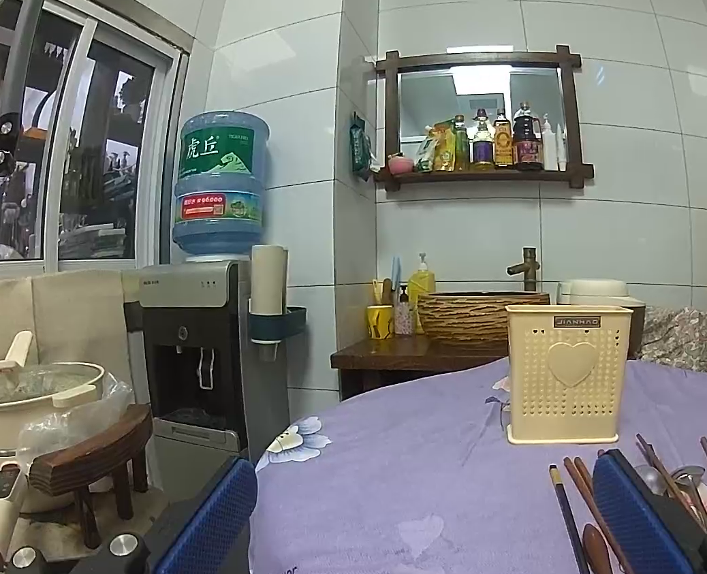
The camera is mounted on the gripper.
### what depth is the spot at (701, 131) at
approximately 111.0 cm

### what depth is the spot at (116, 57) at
approximately 99.4 cm

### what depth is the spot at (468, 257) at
approximately 143.2 cm

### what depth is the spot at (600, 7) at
approximately 121.8 cm

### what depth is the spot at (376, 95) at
approximately 152.1 cm

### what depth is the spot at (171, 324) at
approximately 100.4 cm

